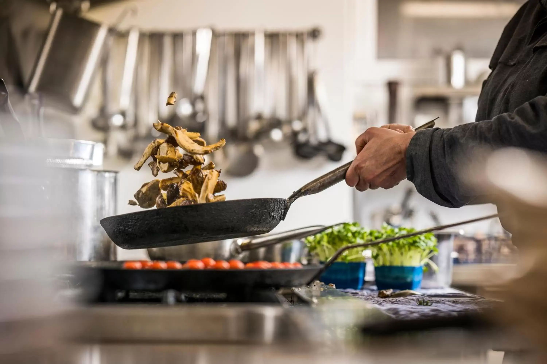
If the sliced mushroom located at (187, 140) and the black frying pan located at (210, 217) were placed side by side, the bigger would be the black frying pan.
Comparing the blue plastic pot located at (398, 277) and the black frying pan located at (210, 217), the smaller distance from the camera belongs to the black frying pan.
